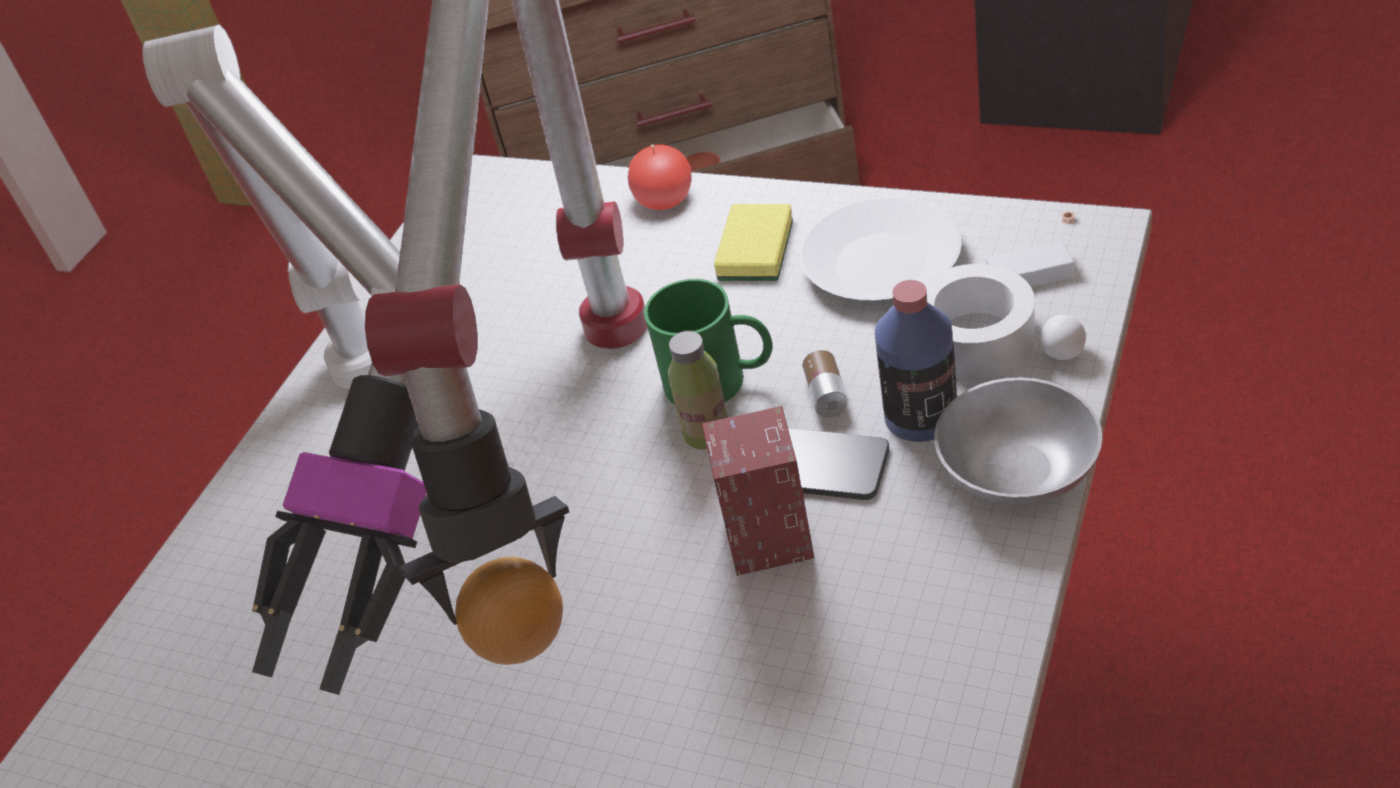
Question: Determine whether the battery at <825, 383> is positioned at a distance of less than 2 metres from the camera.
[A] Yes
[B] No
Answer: [A]

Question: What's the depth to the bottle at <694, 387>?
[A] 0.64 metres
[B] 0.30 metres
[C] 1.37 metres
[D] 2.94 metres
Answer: [C]

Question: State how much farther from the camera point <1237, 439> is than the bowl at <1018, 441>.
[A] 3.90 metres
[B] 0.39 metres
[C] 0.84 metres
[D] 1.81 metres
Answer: [C]

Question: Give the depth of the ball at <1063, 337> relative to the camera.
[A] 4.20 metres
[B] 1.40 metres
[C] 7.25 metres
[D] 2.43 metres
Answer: [B]

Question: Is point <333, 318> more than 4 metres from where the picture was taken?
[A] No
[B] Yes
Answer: [A]

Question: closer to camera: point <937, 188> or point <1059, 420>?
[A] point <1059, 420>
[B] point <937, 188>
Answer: [A]

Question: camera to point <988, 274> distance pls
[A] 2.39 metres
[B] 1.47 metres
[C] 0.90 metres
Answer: [B]

